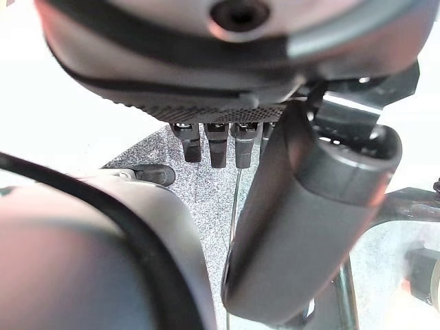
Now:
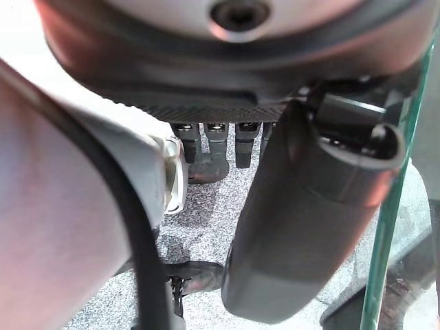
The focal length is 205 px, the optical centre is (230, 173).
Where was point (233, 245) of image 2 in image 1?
on the gripper
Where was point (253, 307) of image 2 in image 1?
on the gripper
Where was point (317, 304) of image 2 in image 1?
hidden
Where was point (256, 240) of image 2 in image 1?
on the gripper
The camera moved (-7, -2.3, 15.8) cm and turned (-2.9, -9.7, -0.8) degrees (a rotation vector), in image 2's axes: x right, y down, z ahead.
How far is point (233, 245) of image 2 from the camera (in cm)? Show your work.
Match in image 1: it moves with the camera, so can't triangulate
Estimated depth ≈ 8.7 cm
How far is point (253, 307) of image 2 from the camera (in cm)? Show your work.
Match in image 1: it moves with the camera, so can't triangulate
Estimated depth ≈ 8.6 cm
